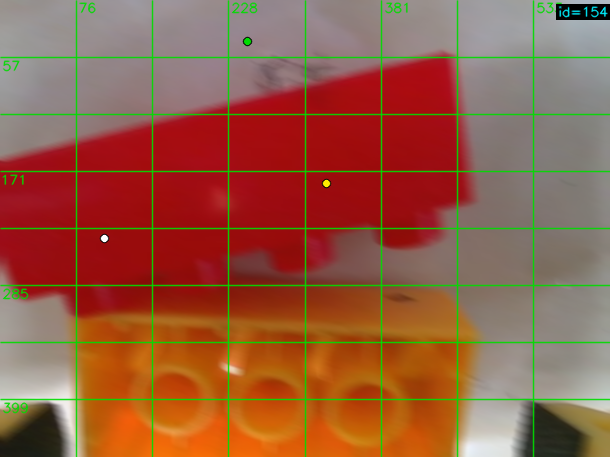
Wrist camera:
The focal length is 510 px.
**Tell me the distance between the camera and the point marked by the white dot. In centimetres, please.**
approx. 6.7 cm

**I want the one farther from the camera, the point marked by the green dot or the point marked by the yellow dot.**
the point marked by the green dot

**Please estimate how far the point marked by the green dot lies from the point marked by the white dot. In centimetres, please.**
approx. 4.5 cm

